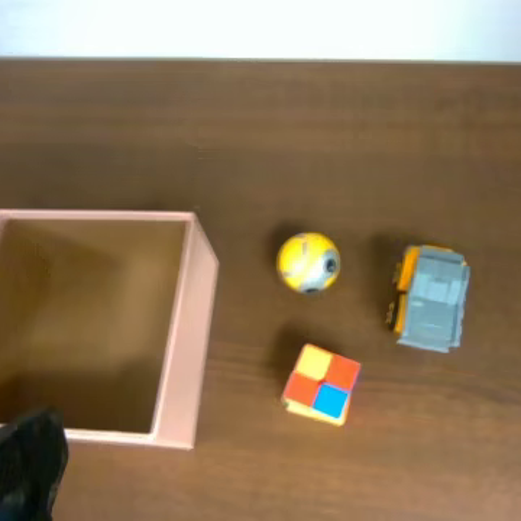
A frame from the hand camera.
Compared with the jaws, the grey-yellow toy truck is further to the right in the image.
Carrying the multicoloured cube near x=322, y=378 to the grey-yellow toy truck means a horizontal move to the right in the frame.
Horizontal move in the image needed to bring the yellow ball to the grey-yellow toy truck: right.
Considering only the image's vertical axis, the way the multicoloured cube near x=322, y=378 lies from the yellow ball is down.
